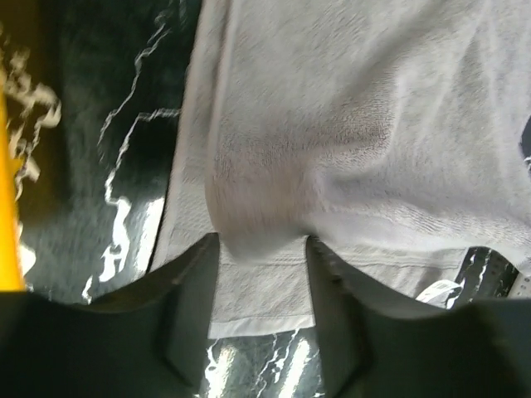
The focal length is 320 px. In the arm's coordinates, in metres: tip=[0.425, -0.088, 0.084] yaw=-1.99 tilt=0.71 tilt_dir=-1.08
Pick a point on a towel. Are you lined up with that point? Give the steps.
Towel: at (358, 124)
Spot straight below the gripper: (215, 203)
Error right in the picture ≈ 0.101 m
Error up in the picture ≈ 0.046 m
Picture right, in the arm's axes = (cos(yaw), sin(yaw)) = (cos(-1.99), sin(-1.99)) = (-0.407, -0.913)
Picture up, in the arm's axes = (-sin(yaw), cos(yaw)) = (0.913, -0.407)
Move = error right × picture right + error up × picture up = 0.101 × (-0.407, -0.913) + 0.046 × (0.913, -0.407) = (0.001, -0.111) m
New position = tip + move = (0.425, -0.088) + (0.001, -0.111) = (0.426, -0.199) m
Length of the move = √(0.001² + (-0.111)²) = 0.111 m
Lined up (within 0.02 m)? 0.111 ≥ 0.02, so no
